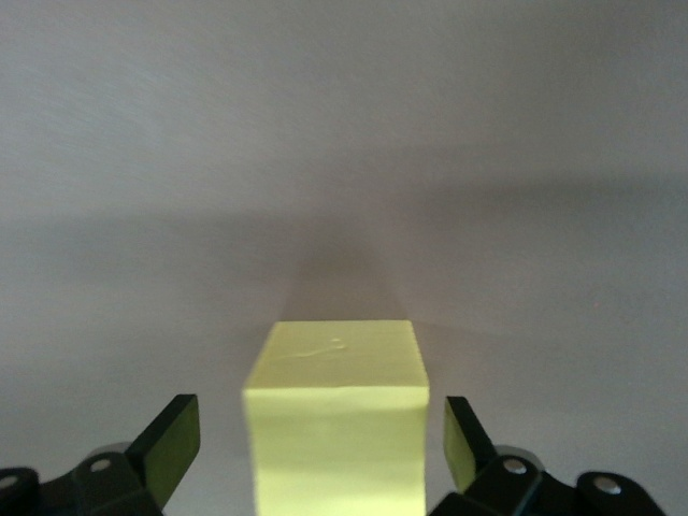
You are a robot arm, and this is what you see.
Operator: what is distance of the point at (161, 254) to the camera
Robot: about 189 millimetres
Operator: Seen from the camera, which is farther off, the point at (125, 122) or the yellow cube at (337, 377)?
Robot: the point at (125, 122)
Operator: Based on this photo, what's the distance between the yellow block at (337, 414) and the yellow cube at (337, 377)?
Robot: about 12 millimetres
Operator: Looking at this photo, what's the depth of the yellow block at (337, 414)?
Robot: about 133 millimetres
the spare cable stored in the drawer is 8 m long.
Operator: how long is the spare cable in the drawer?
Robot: the spare cable is 8 m long.
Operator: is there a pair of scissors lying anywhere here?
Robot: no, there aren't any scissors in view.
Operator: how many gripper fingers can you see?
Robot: there are two gripper fingers in view.
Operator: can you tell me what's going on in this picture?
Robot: a pale yellow block sits between the two black fingers of an open gripper. behind it is a plain grey surface with soft shadows, and nothing else is around.
